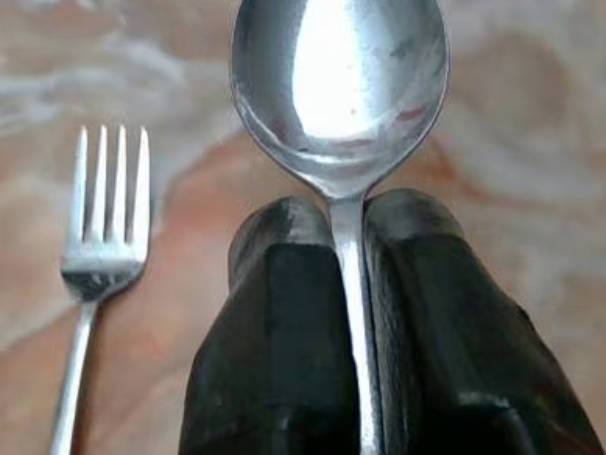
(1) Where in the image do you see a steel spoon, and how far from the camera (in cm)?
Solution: (x=341, y=41), 12.0 cm
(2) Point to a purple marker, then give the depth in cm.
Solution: The camera can't see the purple marker from here.
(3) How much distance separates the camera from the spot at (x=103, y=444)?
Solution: roughly 14.4 cm
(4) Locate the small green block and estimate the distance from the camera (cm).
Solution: I can't answer that: there isn't a small green block in the photo.
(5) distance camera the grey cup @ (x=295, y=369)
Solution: I don't see any grey cup in this image.
